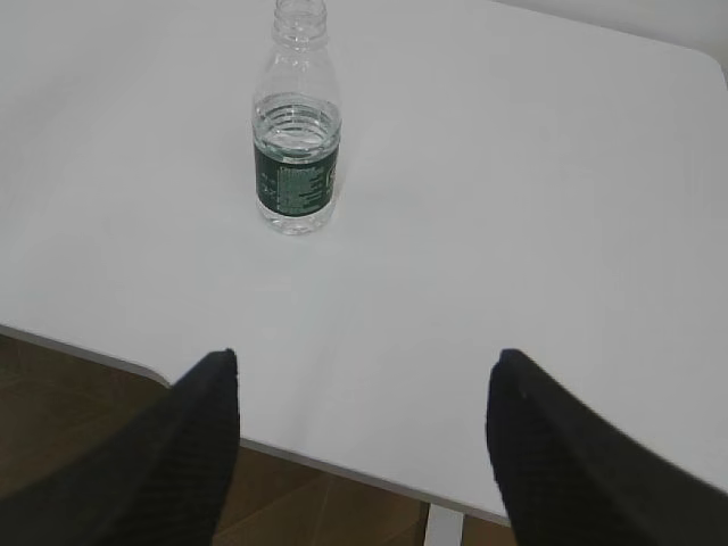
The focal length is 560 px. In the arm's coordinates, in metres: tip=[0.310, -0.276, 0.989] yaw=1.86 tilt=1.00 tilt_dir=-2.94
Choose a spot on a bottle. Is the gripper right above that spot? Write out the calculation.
Bottle: pixel (297, 130)
Spot straight below the gripper: (300, 520)
Offset right in the picture ≈ -0.017 m
Offset up in the picture ≈ 0.216 m
Picture right, in the arm's axes = (cos(yaw), sin(yaw)) = (cos(1.86), sin(1.86)) = (-0.285, 0.958)
Picture up, in the arm's axes = (-sin(yaw), cos(yaw)) = (-0.958, -0.285)
Move = offset right * picture right + offset up * picture up = -0.017 * (-0.285, 0.958) + 0.216 * (-0.958, -0.285) = (-0.202, -0.078) m
New position = tip + move = (0.310, -0.276) + (-0.202, -0.078) = (0.108, -0.354) m
Length of the move = sqrt((-0.202)^2 + (-0.078)^2) = 0.217 m
Lined up (within 0.02 m)? 0.217 >= 0.02, so no
